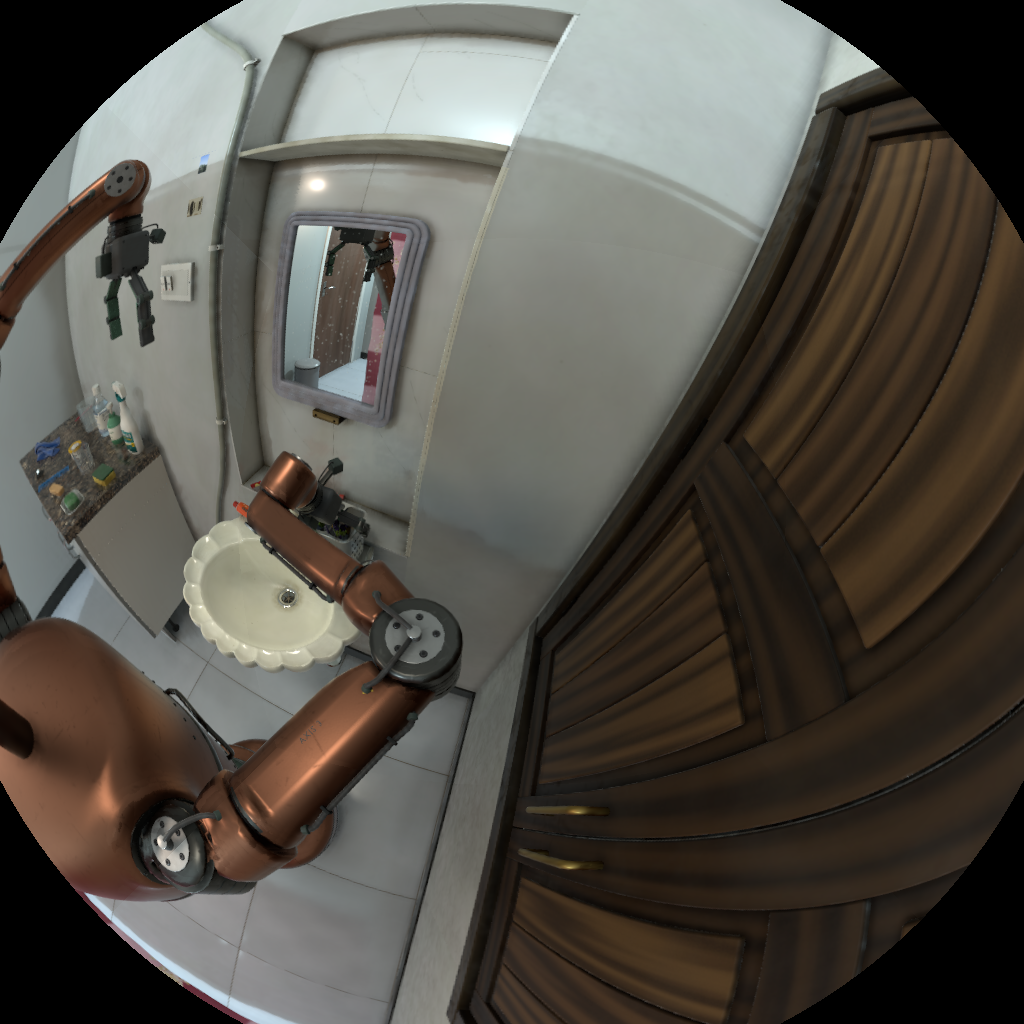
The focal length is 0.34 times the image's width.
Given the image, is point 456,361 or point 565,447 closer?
point 456,361

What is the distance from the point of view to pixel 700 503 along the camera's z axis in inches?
13.27

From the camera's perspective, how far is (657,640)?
12.42 inches

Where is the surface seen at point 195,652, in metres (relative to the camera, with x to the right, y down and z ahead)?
(-1.480, 0.657, 1.054)

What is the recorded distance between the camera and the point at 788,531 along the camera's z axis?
0.201 metres

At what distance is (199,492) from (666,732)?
1.437 meters

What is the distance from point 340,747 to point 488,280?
23.75 inches

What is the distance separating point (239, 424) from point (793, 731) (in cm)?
113.1

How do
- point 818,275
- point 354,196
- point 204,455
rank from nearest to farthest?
point 818,275
point 354,196
point 204,455

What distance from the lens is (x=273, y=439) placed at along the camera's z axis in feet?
2.719

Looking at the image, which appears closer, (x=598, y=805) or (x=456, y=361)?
(x=598, y=805)

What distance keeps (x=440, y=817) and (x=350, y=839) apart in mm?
383

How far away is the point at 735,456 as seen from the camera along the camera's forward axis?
29.0cm

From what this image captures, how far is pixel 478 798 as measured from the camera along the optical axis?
0.699 m

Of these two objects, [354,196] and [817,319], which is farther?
[354,196]

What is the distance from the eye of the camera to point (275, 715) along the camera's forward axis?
1.058 meters

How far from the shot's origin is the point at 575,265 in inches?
15.78

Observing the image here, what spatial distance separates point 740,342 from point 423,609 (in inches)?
17.96

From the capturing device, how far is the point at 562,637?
1.929ft

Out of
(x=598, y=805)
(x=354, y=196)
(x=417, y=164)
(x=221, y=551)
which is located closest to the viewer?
(x=598, y=805)

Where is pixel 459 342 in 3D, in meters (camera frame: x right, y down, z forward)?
(-0.083, -0.269, 0.503)

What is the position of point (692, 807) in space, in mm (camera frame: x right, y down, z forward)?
(128, 210, 160)

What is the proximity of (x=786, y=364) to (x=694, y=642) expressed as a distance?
272 millimetres
